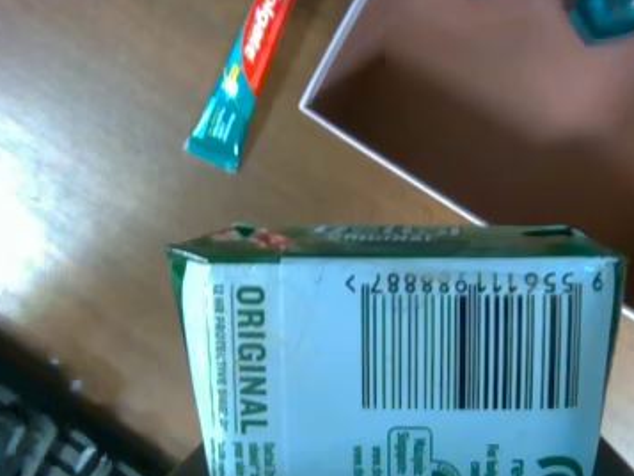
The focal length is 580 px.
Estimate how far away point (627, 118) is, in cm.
33.2
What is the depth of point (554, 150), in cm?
34.0
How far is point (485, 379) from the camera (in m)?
0.065
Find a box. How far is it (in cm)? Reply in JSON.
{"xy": [398, 345], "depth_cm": 6.4}
